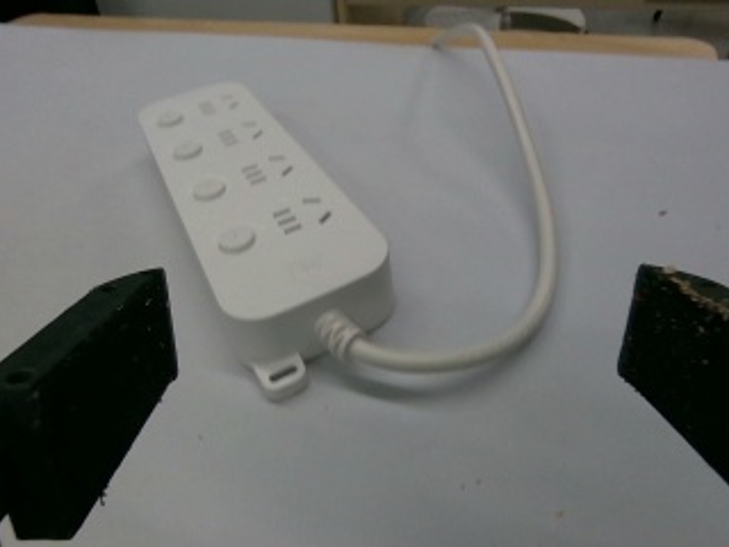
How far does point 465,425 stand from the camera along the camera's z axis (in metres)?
0.166

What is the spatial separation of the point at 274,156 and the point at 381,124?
0.101 meters

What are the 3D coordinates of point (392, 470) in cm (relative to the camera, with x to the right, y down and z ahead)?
(0.9, 6.3, 15.7)

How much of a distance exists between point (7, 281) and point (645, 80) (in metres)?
0.396

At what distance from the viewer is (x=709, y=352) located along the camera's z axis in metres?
0.078

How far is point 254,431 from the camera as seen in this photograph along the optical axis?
170mm

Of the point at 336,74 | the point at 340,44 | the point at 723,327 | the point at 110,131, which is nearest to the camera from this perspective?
the point at 723,327

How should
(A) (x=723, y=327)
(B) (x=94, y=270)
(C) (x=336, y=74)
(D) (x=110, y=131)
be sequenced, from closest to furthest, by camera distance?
(A) (x=723, y=327) < (B) (x=94, y=270) < (D) (x=110, y=131) < (C) (x=336, y=74)

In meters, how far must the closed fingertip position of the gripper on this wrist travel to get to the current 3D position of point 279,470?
0.080

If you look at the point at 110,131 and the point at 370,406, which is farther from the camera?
the point at 110,131

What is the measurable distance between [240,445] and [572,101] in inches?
11.34

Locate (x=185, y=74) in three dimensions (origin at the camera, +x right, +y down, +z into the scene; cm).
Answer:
(-14.9, -16.6, 40.7)

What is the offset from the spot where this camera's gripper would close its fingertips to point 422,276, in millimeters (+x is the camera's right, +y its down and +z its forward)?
(19, -7, 104)

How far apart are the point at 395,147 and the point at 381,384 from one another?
0.165 meters

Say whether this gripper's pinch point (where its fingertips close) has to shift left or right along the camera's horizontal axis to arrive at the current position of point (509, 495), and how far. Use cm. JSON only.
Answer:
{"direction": "right", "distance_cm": 3.7}

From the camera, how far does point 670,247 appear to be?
218 mm

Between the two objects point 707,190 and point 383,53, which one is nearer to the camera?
point 707,190

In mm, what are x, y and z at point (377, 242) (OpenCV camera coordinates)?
(5, -12, 189)

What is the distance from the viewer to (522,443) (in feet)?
0.524

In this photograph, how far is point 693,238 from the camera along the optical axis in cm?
22.1

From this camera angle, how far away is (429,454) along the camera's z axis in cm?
16.0

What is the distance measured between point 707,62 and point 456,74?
0.168 metres

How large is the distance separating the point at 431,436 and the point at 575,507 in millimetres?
46

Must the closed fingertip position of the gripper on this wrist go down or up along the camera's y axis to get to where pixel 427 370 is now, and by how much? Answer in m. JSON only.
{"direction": "down", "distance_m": 0.024}

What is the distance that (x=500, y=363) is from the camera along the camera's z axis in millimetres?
182

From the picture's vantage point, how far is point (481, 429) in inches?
6.46
